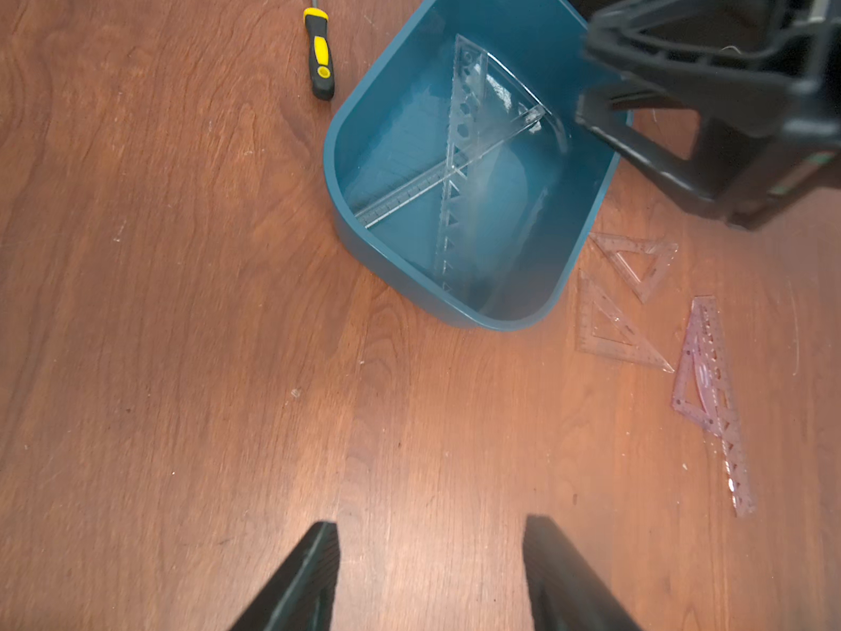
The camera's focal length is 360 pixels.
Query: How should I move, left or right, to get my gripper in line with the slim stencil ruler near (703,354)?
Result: Right
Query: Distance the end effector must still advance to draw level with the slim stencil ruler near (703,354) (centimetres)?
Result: Approximately 25.1 cm
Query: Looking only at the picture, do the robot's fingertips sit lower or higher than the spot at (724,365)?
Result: Lower
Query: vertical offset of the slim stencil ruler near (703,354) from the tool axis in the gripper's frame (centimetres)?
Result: Down by 10.3 cm
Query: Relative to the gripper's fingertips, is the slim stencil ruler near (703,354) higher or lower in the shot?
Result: Higher
